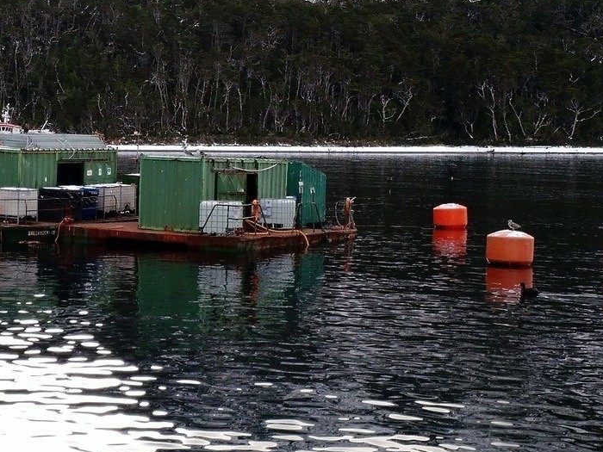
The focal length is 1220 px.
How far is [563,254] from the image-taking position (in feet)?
219

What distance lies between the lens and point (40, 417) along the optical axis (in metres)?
26.4

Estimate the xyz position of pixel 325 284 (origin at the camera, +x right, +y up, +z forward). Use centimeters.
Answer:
(95, -246, 5164)

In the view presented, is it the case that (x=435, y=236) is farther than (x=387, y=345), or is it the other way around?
(x=435, y=236)

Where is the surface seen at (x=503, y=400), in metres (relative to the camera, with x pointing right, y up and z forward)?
(4.80, -4.22, 30.28)

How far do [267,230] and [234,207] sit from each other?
2723mm

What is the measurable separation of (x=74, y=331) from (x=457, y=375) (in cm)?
1247

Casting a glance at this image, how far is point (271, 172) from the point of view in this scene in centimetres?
6876

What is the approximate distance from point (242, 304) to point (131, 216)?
1141 inches

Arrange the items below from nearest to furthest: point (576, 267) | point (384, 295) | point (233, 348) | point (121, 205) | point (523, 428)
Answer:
1. point (523, 428)
2. point (233, 348)
3. point (384, 295)
4. point (576, 267)
5. point (121, 205)

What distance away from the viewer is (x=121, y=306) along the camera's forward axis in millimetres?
43796

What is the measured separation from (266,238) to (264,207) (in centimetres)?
318

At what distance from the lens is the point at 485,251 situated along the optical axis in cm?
6506

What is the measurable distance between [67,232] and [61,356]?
101 feet

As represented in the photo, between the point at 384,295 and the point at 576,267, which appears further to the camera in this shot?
the point at 576,267

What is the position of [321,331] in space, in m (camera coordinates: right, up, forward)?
(0.62, -3.42, 39.73)

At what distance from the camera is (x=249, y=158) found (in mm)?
70654

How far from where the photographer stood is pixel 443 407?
2923cm

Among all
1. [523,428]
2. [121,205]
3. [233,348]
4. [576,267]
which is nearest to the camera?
[523,428]

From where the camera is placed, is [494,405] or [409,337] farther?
[409,337]

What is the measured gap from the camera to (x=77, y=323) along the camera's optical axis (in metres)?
39.8

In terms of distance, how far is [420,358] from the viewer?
3541 centimetres

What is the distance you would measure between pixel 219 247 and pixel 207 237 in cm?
99
